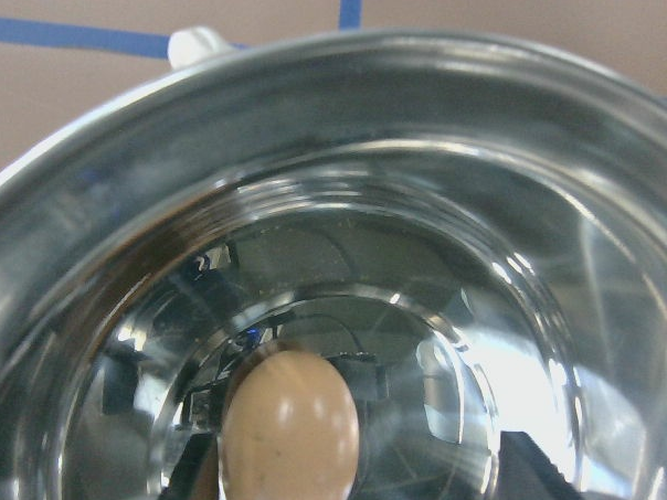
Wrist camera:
**Question:** Is the target, the tan egg located at column 289, row 426, left or right of where the fingers are?
**Answer:** Left.

**Question:** What distance is the tan egg located at column 289, row 426 from the camera at?
**Answer:** 178 mm.

